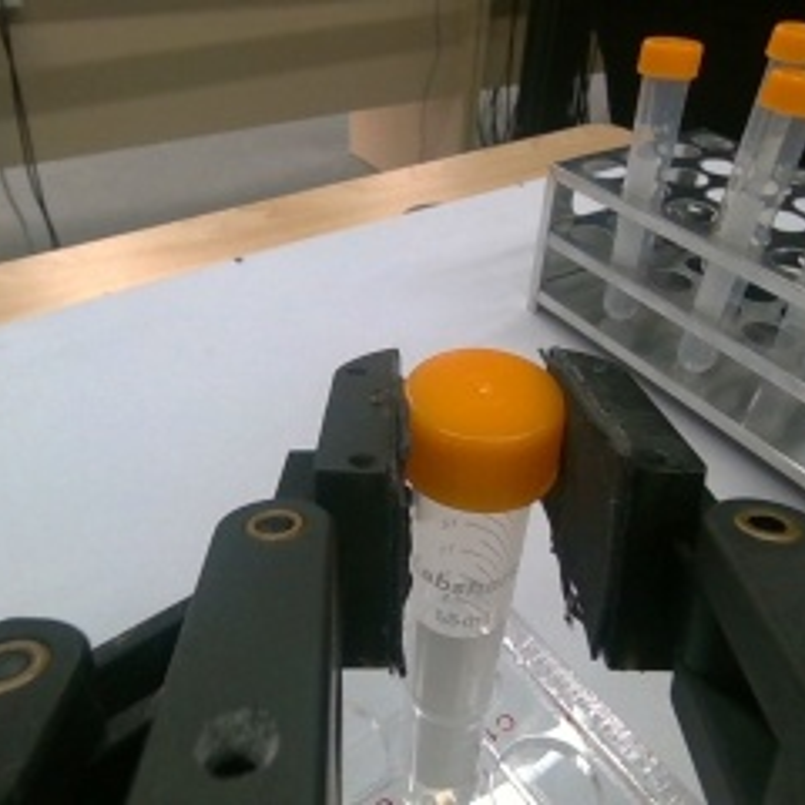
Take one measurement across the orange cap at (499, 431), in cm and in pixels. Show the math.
Physical size: about 1.7 cm
Opposite edges: (410, 431), (561, 431)
Size in the image = 561 - 410 = 151 px
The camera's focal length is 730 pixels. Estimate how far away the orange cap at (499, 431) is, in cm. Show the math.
Depth = focal length * physical size / size in the image = 730 * 1.7 / 151 = 8.2 cm
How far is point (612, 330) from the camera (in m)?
0.313
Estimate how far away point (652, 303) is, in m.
0.288
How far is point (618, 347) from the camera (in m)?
0.308
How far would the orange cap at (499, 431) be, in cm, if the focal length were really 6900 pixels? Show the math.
Depth = focal length * physical size / size in the image = 6900 * 1.7 / 151 = 77.7 cm
